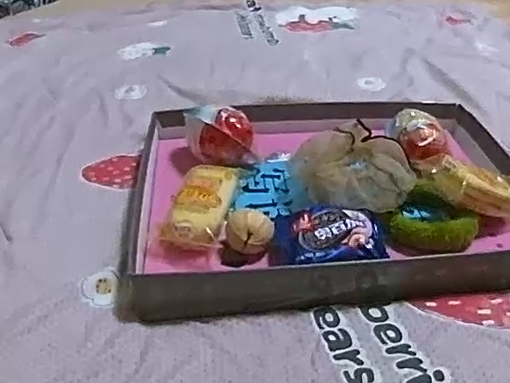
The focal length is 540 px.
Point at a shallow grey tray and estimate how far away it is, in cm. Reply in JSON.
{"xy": [155, 297], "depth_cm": 32.8}
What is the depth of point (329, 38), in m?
0.704
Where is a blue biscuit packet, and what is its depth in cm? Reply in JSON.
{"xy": [326, 234], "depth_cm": 35.0}
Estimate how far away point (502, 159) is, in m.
0.425
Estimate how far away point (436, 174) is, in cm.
36.1
